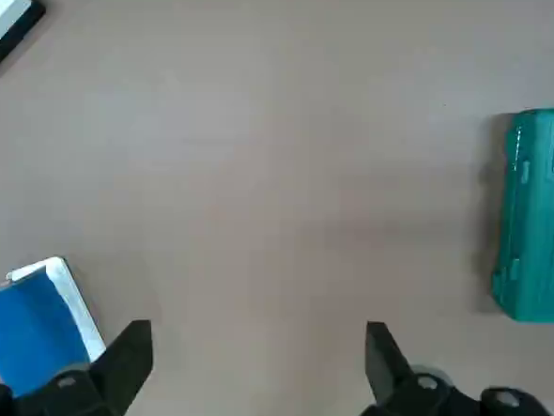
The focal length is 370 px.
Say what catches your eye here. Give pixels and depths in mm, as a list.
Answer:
- toolbox [542, 215]: 554 mm

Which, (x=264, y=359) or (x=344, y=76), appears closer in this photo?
(x=344, y=76)

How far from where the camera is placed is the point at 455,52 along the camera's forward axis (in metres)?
0.58

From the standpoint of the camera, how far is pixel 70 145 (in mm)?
616

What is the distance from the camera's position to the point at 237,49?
1.926ft

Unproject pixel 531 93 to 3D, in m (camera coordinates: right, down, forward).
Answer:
(0.421, -0.190, 0.594)

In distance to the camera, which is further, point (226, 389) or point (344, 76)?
point (226, 389)

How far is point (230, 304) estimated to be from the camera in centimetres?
66.4

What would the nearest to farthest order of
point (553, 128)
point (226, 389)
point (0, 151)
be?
point (553, 128) → point (0, 151) → point (226, 389)

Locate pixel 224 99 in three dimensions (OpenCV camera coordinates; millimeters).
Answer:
(-86, -179, 601)

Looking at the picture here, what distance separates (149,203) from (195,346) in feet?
0.92

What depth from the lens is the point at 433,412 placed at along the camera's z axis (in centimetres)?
8.4

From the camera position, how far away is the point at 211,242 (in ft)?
2.11

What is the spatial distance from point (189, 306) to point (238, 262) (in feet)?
0.41

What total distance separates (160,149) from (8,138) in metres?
0.26

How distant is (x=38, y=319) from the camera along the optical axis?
567mm

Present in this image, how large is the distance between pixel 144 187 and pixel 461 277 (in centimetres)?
58.3

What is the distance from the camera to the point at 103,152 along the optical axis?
61.8 cm
